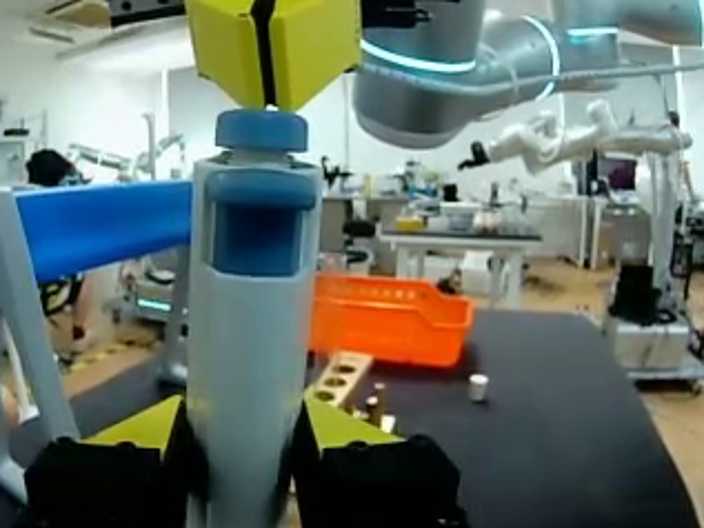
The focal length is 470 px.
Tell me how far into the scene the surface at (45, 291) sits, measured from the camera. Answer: around 1.92 metres
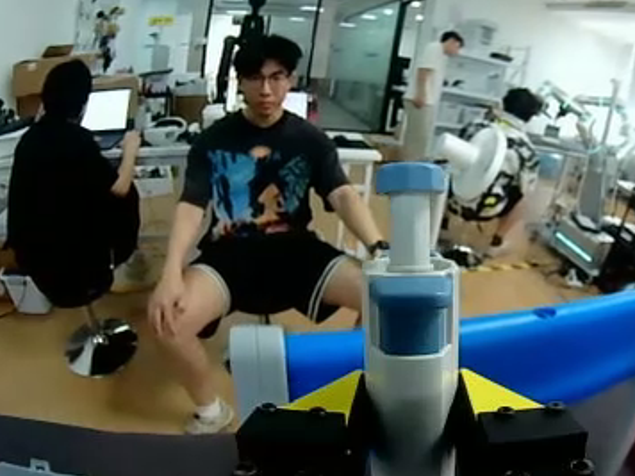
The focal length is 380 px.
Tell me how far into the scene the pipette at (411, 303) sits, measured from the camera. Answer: around 0.08 metres
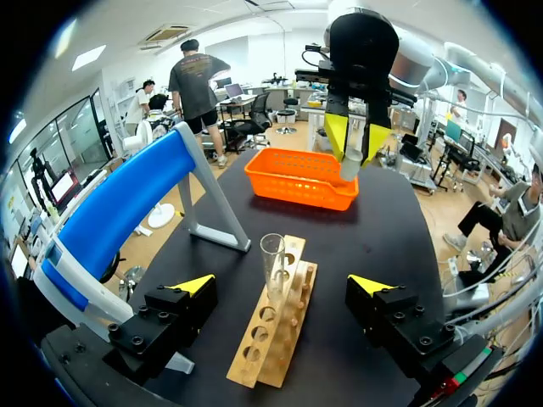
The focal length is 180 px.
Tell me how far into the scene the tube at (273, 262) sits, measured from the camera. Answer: around 0.16 metres
